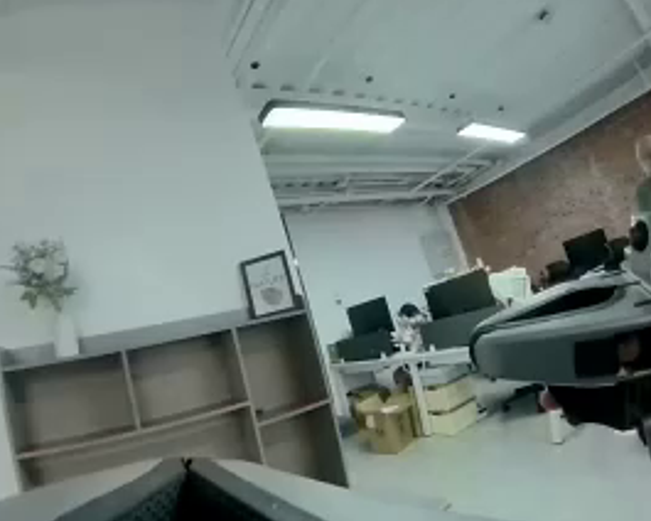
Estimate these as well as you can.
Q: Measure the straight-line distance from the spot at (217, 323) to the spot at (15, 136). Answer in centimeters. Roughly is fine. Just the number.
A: 93
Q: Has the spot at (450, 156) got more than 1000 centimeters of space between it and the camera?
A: no
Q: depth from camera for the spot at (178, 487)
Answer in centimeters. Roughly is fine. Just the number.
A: 9
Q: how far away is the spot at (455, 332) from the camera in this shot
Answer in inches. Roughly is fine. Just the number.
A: 125
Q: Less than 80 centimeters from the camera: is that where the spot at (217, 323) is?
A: no
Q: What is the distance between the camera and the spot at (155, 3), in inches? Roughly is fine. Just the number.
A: 57
